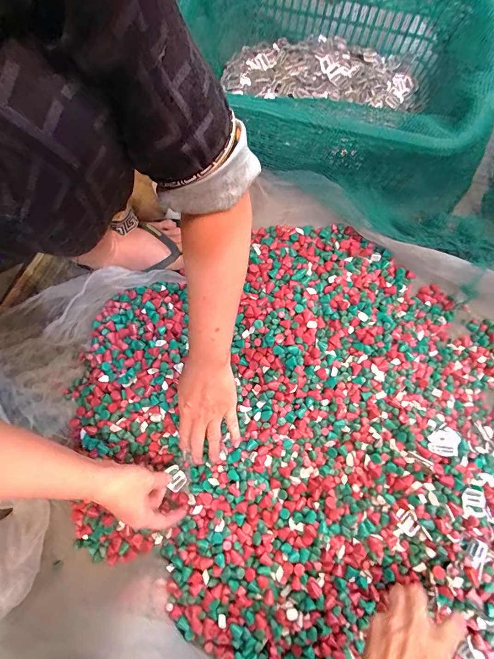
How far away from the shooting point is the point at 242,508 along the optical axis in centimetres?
45.0

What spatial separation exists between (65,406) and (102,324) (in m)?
0.136

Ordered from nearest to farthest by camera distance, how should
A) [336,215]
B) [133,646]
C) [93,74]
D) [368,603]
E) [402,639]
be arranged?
[93,74], [402,639], [133,646], [368,603], [336,215]

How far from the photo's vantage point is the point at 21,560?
1.378 feet

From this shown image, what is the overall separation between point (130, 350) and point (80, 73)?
15.14 inches

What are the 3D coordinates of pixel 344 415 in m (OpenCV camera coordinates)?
(0.146, 0.128, 0.492)

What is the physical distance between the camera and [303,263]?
53.7cm

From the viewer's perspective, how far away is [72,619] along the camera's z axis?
0.416 m

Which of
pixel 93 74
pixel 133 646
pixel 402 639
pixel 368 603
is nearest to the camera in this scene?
pixel 93 74

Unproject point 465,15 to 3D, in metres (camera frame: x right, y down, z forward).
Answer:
(0.359, -0.516, 0.541)

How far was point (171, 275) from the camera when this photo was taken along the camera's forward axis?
0.527m

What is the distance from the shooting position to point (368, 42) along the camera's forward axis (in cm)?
62.6

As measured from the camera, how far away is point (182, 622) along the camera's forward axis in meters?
0.433

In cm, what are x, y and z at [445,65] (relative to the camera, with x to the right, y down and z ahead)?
(35.3, -47.0, 58.7)

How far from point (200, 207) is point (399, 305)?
379 millimetres

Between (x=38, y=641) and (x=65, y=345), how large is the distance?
37.9cm

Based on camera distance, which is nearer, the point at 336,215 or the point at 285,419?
the point at 285,419

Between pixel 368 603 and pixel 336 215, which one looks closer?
pixel 368 603

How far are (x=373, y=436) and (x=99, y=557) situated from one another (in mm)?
427

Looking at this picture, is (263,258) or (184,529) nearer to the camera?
(184,529)

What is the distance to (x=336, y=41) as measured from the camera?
0.614 meters

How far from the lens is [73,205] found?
239 millimetres

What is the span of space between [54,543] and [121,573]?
0.364ft
